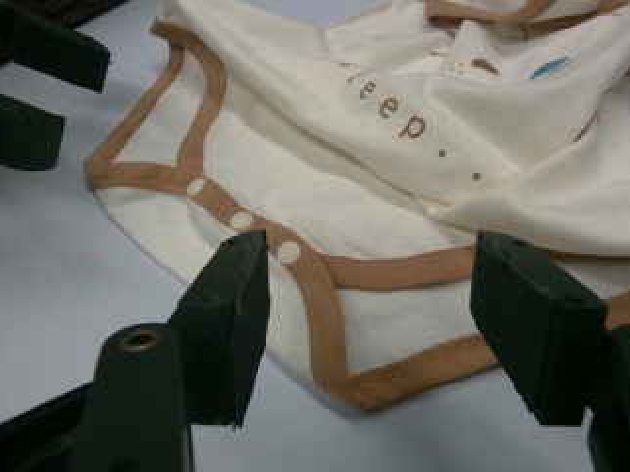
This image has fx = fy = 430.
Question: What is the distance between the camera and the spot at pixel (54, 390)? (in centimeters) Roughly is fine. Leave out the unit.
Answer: 14

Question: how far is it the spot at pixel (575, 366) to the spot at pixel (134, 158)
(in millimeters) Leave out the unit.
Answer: 202

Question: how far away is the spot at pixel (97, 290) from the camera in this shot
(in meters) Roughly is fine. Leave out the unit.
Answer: 0.17

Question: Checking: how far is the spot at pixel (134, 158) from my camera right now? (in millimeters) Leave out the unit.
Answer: 211

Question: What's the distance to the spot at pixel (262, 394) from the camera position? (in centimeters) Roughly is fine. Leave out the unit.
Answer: 13

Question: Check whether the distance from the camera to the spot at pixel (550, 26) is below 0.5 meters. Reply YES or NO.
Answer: YES

